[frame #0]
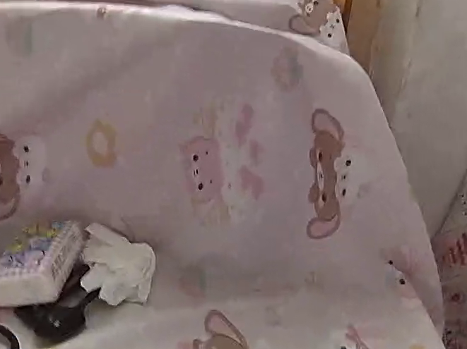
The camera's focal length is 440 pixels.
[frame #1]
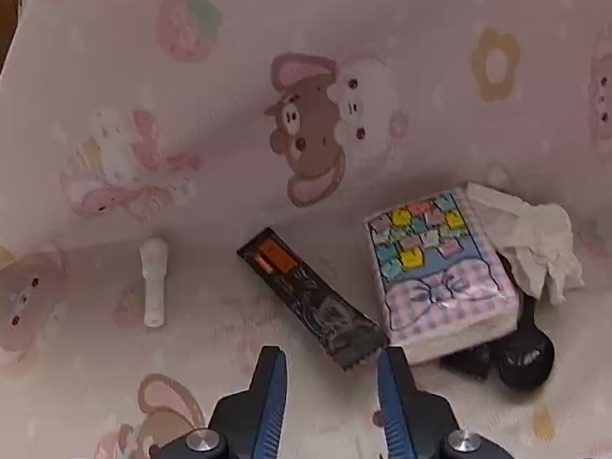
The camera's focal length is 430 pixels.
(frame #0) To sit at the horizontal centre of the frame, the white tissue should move right.
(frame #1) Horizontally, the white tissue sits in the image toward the right.
